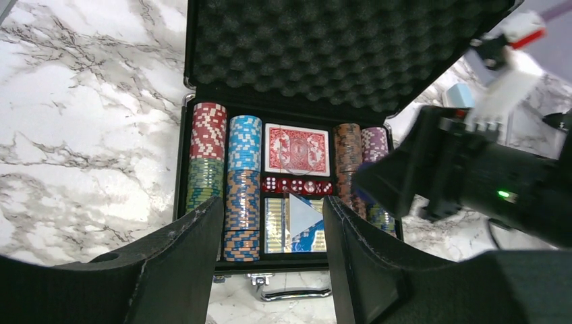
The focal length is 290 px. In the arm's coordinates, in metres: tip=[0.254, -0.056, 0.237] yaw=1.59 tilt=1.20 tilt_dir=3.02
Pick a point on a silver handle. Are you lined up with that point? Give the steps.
Silver handle: pixel (261, 278)
Where the gripper would land if lowered vertically: (215, 234)
Offset right in the image: about 0.049 m
Offset up in the image: about -0.049 m
Image right, in the arm's axes = (cos(yaw), sin(yaw)) = (cos(1.59), sin(1.59)) = (-0.019, 1.000)
Image up, in the arm's axes = (-sin(yaw), cos(yaw)) = (-1.000, -0.019)
Move = offset right * image right + offset up * image up = 0.049 * (-0.019, 1.000) + (-0.049) * (-1.000, -0.019) = (0.048, 0.050) m
Goal = tip + move = (0.254, -0.056) + (0.048, 0.050) = (0.302, -0.006) m
Length of the move = sqrt(0.048^2 + 0.050^2) = 0.069 m
Lined up (within 0.02 m)? 0.069 >= 0.02, so no
